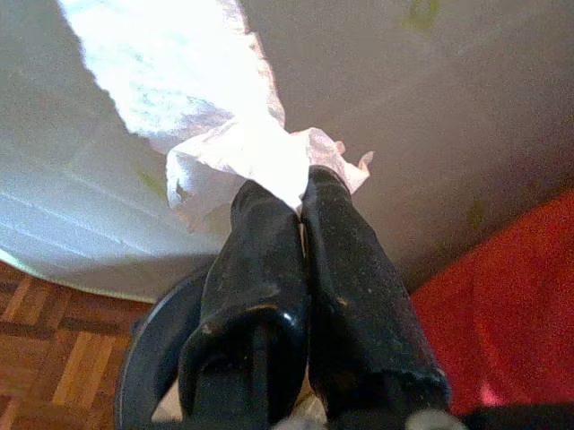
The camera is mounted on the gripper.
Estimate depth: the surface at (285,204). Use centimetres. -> Its depth is about 7.1 cm.
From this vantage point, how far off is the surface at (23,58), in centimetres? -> That's 22.7 cm.
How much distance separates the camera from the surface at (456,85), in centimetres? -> The camera is 20.7 cm from the surface at (456,85).
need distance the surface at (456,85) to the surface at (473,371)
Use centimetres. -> 18.5 cm
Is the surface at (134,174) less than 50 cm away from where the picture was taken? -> yes
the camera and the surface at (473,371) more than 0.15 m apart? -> yes
